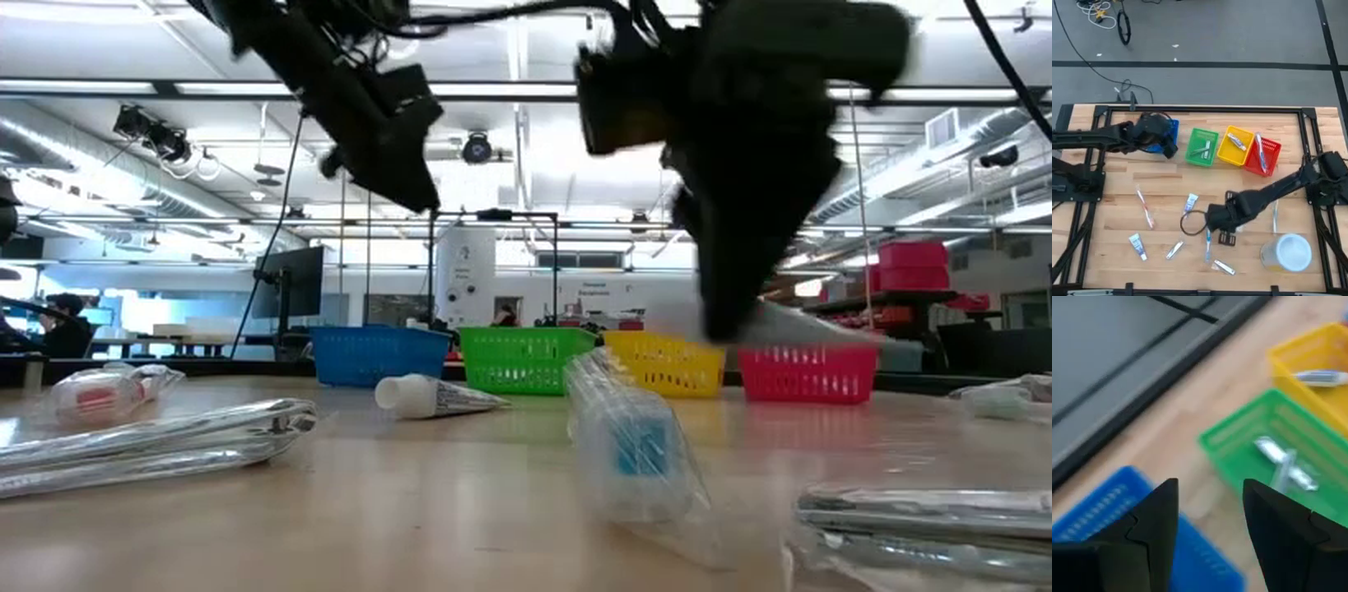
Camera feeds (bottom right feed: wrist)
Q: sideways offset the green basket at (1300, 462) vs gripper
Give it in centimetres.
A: The horizontal offset in the image from the tool tip to the green basket at (1300, 462) is 11.6 centimeters to the right.
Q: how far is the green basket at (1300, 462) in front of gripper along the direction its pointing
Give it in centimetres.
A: Moving straight along its axis, the tool tip reaches the level of the green basket at (1300, 462) after 18.0 centimeters.
